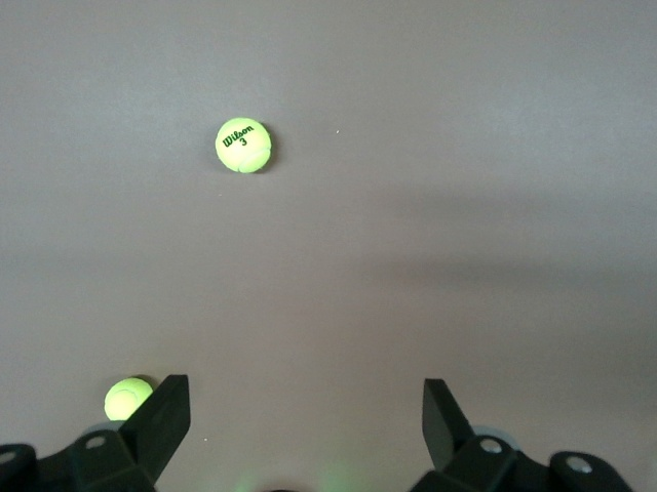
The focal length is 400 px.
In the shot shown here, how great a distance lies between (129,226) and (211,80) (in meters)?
0.234

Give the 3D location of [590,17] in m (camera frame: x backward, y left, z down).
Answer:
(-0.508, -0.333, -0.300)

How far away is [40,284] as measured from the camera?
0.585 meters

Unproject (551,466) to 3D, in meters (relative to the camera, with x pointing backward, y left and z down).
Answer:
(-0.098, -0.054, 0.054)

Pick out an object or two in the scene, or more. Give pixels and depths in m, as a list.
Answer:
- brown table [462, 205]: 0.564 m

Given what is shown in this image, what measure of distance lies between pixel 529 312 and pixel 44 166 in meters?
0.731

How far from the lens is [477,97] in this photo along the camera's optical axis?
530mm

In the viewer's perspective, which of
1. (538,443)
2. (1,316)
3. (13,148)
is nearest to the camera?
(13,148)

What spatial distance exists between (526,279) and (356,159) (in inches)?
12.17

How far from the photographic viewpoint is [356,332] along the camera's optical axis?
0.607 metres

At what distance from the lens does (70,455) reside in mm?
100

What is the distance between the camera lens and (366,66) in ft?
1.703

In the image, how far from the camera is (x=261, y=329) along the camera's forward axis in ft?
1.985

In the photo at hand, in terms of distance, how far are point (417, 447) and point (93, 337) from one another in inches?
21.47

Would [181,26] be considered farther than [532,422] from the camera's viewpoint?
No

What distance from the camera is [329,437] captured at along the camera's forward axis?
65.1cm

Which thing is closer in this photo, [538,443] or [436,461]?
[436,461]

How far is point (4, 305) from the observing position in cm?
59.3
